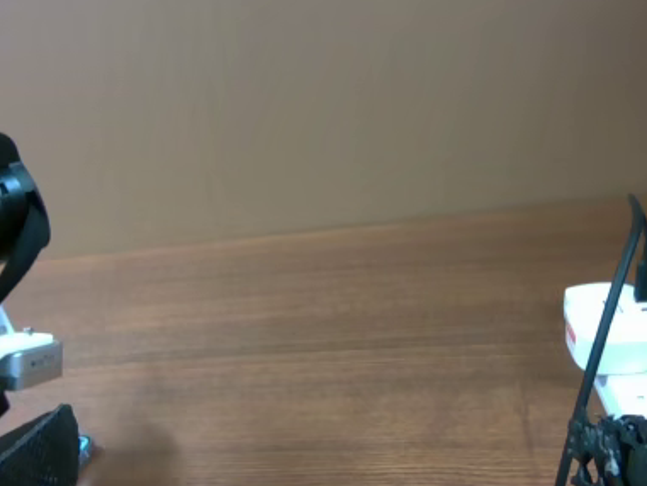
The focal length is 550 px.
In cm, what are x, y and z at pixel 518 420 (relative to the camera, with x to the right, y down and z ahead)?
(11.9, 10.8, 33.1)

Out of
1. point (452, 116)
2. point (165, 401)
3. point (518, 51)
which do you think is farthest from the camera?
point (452, 116)

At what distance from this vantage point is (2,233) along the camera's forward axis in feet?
0.847

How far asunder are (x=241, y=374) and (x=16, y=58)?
43.9 cm

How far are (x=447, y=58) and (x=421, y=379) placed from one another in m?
0.332

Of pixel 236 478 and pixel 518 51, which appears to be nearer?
pixel 236 478

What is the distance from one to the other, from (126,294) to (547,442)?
1.413ft

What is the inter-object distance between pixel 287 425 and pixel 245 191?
0.334m

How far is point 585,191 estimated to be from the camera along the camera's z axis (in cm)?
59.2

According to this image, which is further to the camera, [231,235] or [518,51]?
[231,235]

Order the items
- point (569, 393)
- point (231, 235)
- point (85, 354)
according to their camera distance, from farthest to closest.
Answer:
point (231, 235)
point (85, 354)
point (569, 393)

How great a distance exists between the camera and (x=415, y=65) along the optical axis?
0.555 meters

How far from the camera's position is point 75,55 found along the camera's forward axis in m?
0.589

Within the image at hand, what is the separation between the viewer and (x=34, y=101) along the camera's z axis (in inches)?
24.33

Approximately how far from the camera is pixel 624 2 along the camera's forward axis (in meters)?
0.507

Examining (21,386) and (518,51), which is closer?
(21,386)

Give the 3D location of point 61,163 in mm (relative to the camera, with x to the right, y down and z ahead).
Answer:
(-303, -92, 648)

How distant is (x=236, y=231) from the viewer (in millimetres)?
662

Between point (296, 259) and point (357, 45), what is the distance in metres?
0.228

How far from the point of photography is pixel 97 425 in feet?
1.308

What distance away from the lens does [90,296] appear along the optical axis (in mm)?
590

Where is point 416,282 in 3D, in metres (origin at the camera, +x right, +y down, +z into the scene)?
(0.085, 0.036, 0.498)

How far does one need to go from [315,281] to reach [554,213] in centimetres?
26.5
